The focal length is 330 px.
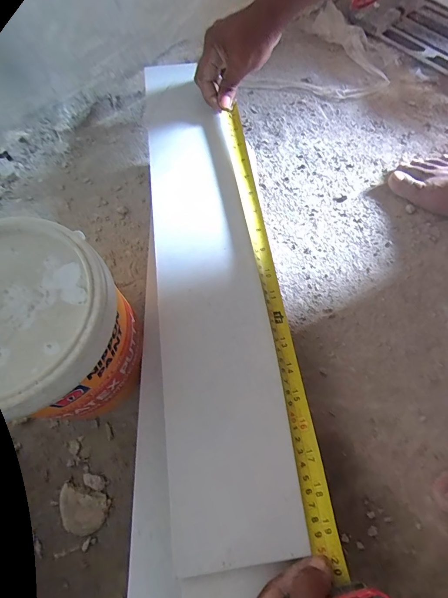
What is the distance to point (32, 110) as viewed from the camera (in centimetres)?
46.7

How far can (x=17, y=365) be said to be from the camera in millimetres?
220

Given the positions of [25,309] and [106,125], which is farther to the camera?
[106,125]

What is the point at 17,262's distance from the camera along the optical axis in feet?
0.835

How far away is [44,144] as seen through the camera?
51.0 centimetres

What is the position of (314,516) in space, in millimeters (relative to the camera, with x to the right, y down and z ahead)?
(72, 174, 261)

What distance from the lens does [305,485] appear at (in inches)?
10.61

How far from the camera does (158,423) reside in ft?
1.075

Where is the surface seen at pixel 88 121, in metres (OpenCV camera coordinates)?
(-0.218, -0.287, 0.528)

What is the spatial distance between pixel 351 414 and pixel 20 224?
370 millimetres

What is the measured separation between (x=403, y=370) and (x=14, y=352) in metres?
0.384

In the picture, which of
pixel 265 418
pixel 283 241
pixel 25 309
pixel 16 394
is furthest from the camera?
pixel 283 241

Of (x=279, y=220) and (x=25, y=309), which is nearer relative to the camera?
(x=25, y=309)

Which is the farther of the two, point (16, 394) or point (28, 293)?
point (28, 293)

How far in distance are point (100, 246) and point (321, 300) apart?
0.300m

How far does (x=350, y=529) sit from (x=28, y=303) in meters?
0.356

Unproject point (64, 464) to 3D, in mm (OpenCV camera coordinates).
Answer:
(-168, 174, 344)

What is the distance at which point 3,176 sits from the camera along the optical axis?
483 mm

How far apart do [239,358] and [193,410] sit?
2.50 inches

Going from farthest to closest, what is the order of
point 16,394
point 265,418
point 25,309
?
1. point 265,418
2. point 25,309
3. point 16,394

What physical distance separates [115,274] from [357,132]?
1.430 feet

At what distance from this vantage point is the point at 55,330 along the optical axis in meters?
0.232

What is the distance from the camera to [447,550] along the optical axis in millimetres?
309
